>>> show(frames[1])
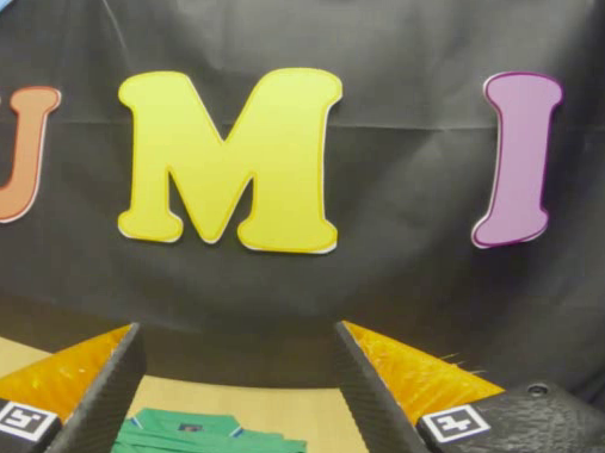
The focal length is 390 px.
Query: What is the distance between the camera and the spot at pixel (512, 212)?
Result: 21.4 inches.
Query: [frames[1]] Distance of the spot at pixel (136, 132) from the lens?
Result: 21.0 inches.
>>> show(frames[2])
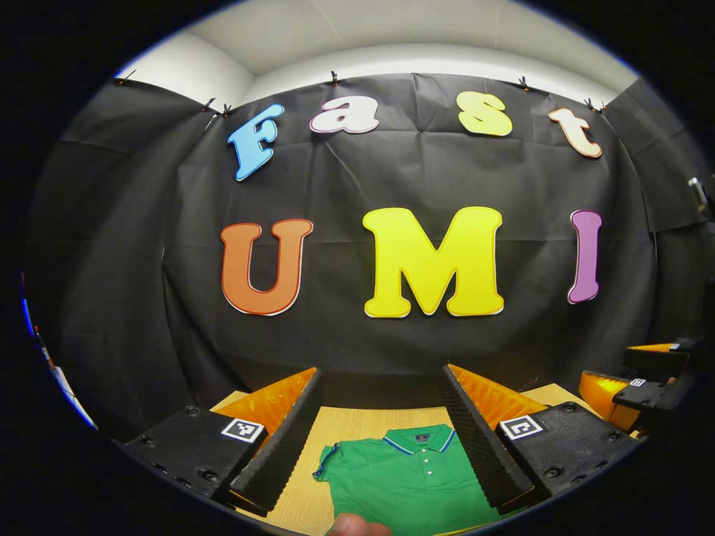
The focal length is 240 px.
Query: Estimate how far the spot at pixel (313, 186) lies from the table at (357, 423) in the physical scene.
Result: 28.9 inches.
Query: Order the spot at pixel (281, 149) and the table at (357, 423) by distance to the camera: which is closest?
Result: The table at (357, 423).
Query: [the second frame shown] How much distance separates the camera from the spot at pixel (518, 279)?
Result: 19.0 inches.
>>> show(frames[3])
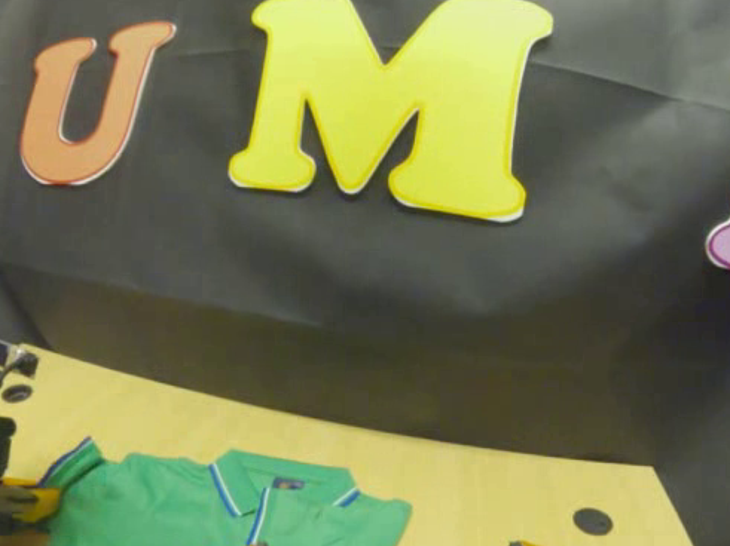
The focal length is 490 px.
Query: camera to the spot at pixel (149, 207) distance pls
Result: 22.8 inches.
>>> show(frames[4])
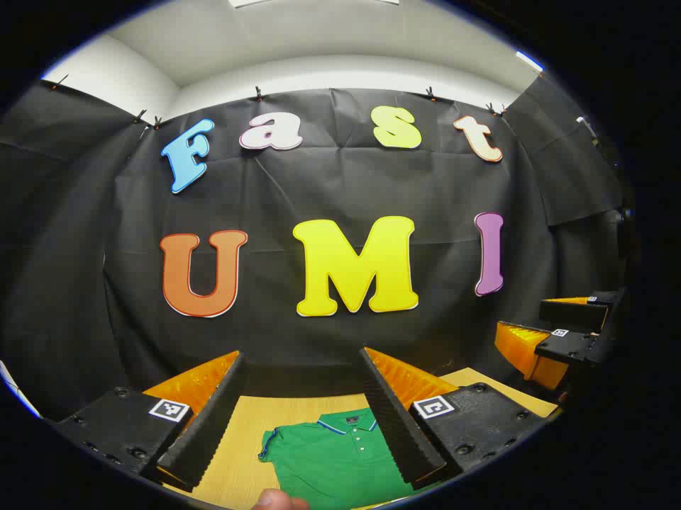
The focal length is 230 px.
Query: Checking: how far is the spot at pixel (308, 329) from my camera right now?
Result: 22.2 inches.
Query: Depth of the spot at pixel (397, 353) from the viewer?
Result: 23.1 inches.
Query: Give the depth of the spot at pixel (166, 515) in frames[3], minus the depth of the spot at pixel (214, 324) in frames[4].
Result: -5.3 inches.
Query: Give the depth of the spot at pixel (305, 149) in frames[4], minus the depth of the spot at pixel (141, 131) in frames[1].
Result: 4.7 inches.
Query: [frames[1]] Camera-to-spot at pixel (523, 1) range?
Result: 19.1 inches.
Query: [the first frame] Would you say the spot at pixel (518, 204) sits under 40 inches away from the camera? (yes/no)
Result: Yes.
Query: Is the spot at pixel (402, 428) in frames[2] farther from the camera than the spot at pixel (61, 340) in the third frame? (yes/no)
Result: No.
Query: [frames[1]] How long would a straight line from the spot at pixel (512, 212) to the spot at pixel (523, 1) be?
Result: 16.6 inches.
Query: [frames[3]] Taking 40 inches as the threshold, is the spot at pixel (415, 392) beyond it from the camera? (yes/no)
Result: No.
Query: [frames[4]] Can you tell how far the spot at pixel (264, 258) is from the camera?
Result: 23.0 inches.
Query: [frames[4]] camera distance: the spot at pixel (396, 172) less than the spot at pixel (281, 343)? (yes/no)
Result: No.
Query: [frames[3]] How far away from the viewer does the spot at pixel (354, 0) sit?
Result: 19.2 inches.
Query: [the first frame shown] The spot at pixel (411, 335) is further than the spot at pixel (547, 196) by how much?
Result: 3.5 inches.
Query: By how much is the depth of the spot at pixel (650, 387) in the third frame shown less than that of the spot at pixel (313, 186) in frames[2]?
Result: 4.4 inches.
